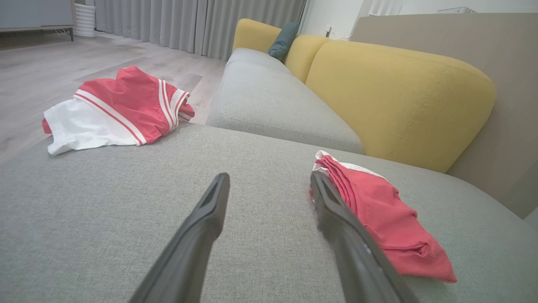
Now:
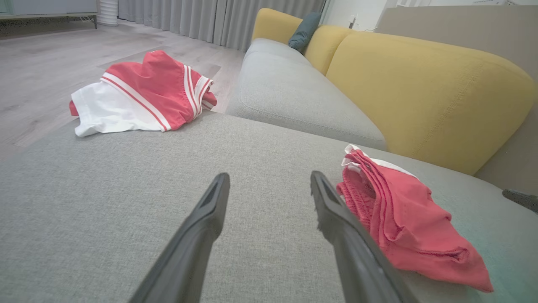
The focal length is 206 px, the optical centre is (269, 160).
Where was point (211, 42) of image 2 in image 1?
[192, 52]
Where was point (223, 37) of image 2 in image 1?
[204, 47]
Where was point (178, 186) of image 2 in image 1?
[152, 199]
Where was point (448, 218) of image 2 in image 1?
[414, 215]
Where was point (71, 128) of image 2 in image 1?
[44, 146]
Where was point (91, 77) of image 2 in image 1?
[67, 91]
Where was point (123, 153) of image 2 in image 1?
[97, 169]
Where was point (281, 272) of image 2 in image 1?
[254, 276]
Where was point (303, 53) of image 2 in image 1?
[283, 61]
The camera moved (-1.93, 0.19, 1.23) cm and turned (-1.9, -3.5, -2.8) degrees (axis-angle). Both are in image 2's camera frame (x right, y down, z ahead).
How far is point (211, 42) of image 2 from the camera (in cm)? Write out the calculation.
Same point in image 1: (192, 52)
Lens distortion: small
Without the rotation = (192, 52) rotated by (1.9, 3.5, 2.8) degrees = (210, 42)
Parallax in x = 210 − 211 = -1 px, too small to triangulate
Estimated depth ≈ 338.5 cm
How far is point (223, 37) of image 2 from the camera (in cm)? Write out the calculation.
Same point in image 1: (204, 47)
Lens distortion: small
Without the rotation = (204, 47) rotated by (1.9, 3.5, 2.8) degrees = (222, 37)
Parallax in x = 222 − 223 = -1 px, too small to triangulate
Estimated depth ≈ 336.6 cm
